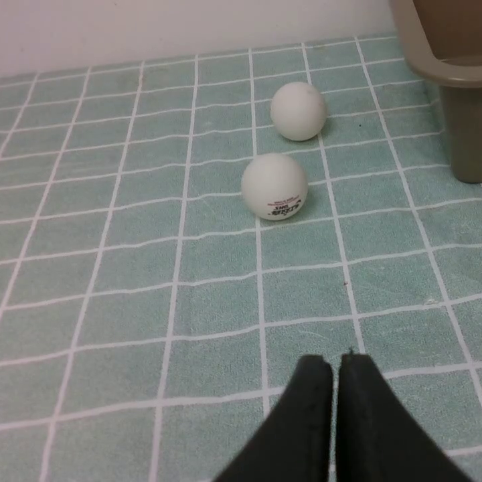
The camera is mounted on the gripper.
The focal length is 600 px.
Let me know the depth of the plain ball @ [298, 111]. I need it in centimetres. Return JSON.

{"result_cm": 41.0}

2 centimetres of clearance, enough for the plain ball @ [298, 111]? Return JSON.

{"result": false}

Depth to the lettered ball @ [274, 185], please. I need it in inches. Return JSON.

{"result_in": 13.6}

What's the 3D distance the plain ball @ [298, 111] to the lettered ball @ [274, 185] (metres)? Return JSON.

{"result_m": 0.088}

